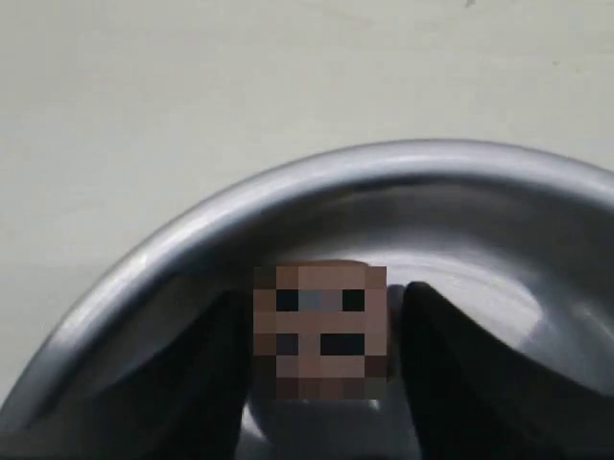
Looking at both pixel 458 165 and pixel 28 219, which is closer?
pixel 458 165

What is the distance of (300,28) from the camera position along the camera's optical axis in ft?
0.49

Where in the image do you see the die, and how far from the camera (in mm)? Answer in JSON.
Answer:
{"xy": [322, 331], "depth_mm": 104}

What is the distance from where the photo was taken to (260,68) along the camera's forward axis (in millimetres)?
147

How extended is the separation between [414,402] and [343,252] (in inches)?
1.63

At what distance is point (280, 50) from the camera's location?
0.487 ft

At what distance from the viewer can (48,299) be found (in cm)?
13.4

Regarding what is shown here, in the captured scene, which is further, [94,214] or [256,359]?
[94,214]

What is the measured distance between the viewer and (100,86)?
5.77 inches

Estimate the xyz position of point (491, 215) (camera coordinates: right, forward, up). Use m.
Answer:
(0.043, 0.109, -0.001)

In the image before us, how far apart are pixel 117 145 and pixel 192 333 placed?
0.08 meters

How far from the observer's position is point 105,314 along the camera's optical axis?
0.09 metres

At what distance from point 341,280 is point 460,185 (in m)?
0.03

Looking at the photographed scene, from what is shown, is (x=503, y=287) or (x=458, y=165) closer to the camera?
(x=458, y=165)

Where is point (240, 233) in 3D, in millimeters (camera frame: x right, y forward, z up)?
(-13, 96, -4)

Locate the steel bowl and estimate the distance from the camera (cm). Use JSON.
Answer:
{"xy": [288, 192], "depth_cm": 9.4}

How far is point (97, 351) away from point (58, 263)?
0.06 meters

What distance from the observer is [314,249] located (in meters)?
0.12

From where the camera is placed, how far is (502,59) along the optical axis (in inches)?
5.78
